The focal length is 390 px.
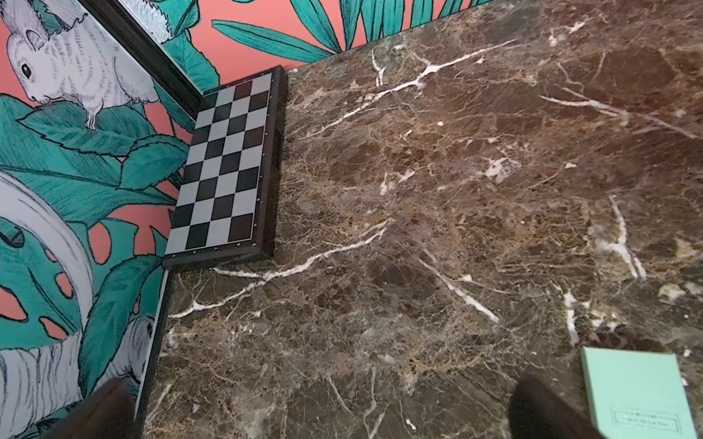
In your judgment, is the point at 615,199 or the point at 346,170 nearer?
the point at 615,199

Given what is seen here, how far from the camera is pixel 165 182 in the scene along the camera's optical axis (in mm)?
589

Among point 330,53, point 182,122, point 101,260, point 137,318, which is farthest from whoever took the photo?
point 182,122

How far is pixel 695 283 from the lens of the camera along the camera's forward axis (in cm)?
32.1

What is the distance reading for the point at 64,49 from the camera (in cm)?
44.6

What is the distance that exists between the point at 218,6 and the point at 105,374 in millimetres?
477

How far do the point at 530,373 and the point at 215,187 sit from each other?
391 millimetres

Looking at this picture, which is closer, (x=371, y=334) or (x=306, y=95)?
(x=371, y=334)

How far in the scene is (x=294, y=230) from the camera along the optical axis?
0.466 meters

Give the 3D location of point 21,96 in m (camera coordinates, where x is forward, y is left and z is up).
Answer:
(0.389, 0.367, 0.127)

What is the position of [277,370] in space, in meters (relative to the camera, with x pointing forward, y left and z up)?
(0.400, 0.076, -0.140)

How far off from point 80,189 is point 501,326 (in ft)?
1.573

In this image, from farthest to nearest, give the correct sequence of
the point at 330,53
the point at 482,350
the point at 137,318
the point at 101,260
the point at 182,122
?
the point at 182,122
the point at 330,53
the point at 137,318
the point at 101,260
the point at 482,350

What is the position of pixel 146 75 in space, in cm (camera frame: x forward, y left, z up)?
(57.7, 32.9, 21.7)

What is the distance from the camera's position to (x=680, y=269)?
0.327 metres

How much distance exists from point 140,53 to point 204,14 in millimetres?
118

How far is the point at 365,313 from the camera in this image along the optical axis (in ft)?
1.297

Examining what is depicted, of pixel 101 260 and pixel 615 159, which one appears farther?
pixel 101 260

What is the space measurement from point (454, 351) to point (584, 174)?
0.196 metres

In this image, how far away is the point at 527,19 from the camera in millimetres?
479

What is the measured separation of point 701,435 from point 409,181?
27.9cm

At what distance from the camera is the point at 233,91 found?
576 millimetres

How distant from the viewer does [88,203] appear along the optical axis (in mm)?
453
